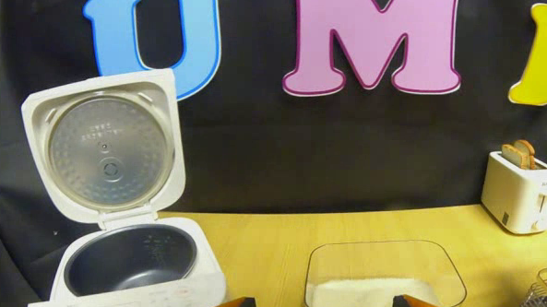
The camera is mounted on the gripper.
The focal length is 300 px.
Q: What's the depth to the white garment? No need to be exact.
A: not in this picture
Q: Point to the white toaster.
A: [520, 191]
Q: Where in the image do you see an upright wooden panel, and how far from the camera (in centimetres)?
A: can't see any upright wooden panel
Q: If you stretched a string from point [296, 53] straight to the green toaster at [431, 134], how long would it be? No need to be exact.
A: green toaster not found
